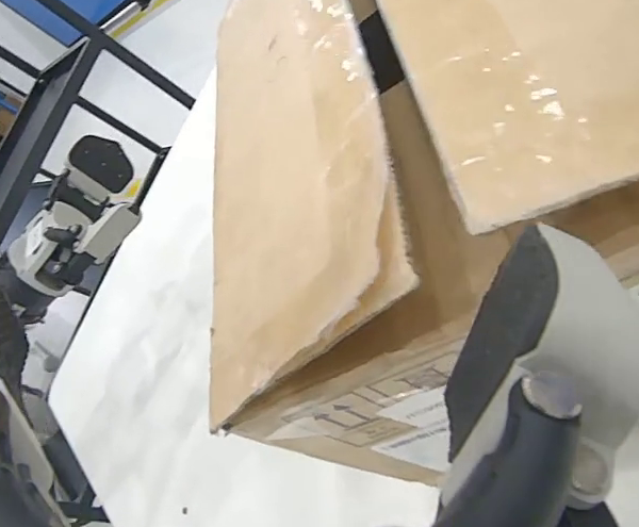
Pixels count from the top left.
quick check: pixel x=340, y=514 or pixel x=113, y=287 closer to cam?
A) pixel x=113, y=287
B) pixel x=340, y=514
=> B) pixel x=340, y=514
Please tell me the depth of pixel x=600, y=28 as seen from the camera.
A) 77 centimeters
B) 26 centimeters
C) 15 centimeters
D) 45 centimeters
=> C) 15 centimeters
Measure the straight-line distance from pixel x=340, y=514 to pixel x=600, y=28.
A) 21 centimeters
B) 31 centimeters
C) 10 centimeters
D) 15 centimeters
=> B) 31 centimeters
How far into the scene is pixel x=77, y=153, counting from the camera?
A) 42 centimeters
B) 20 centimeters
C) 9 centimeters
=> A) 42 centimeters
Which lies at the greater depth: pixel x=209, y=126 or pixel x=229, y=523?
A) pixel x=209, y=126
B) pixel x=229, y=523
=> A) pixel x=209, y=126
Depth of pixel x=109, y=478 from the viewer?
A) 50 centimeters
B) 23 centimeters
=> A) 50 centimeters
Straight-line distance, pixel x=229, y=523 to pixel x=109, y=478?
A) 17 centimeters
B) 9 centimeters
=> A) 17 centimeters
